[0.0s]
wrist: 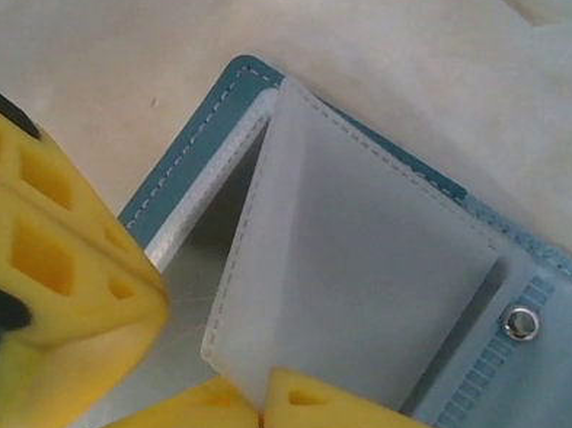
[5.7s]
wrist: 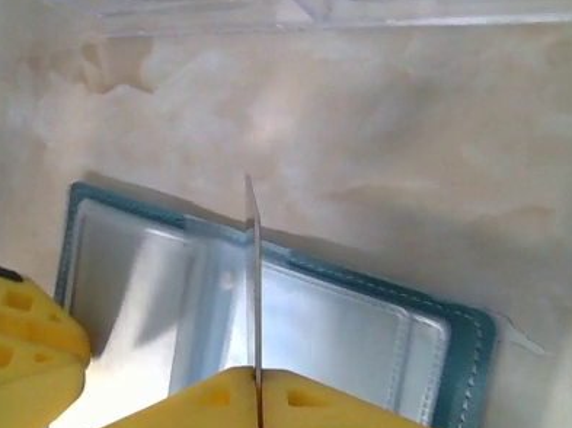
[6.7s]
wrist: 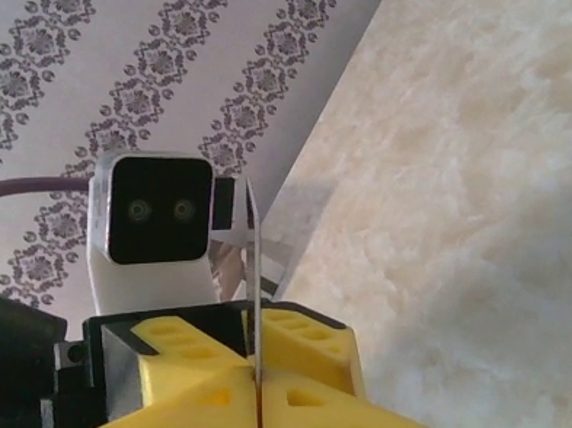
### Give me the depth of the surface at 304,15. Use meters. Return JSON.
{"answer_m": 0.784}

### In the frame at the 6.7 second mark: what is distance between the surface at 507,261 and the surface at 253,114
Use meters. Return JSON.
{"answer_m": 0.464}

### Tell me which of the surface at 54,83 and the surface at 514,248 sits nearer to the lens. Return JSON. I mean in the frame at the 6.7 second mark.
{"answer": "surface at 514,248"}

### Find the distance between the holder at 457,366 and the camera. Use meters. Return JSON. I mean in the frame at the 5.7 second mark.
{"answer_m": 0.144}

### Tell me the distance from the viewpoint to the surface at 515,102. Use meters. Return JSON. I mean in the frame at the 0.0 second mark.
{"answer_m": 0.122}

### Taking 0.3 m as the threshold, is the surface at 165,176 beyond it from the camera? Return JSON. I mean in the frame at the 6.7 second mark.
{"answer": false}

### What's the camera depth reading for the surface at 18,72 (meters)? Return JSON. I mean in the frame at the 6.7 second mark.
{"answer_m": 0.643}

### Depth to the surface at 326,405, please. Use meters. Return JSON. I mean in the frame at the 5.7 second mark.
{"answer_m": 0.079}

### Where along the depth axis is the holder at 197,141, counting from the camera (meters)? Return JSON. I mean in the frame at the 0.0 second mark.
{"answer_m": 0.129}

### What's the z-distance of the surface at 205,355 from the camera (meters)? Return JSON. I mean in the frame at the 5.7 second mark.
{"answer_m": 0.183}

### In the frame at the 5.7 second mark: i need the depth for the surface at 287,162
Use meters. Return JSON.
{"answer_m": 0.172}

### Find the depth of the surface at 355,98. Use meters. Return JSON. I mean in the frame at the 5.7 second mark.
{"answer_m": 0.161}

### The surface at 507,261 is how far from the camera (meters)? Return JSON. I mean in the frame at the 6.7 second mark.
{"answer_m": 0.381}

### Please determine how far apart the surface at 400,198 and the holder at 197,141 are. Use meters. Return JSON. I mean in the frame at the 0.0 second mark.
{"answer_m": 0.048}

